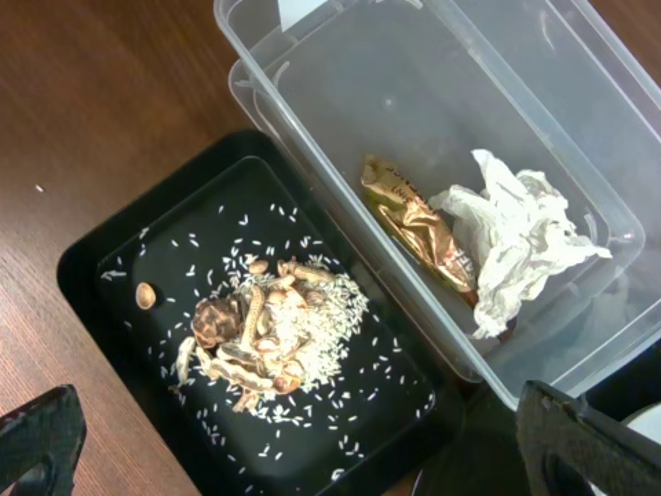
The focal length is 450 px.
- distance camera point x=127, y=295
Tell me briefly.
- Its depth is about 0.347 m.
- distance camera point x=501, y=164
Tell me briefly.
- Its depth is about 0.328 m.
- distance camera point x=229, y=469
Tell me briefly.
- Its depth is about 0.342 m.
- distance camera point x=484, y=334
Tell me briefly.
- Its depth is about 0.315 m.
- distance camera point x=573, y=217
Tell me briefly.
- Its depth is about 0.369 m.
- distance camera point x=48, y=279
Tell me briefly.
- Its depth is about 0.346 m.
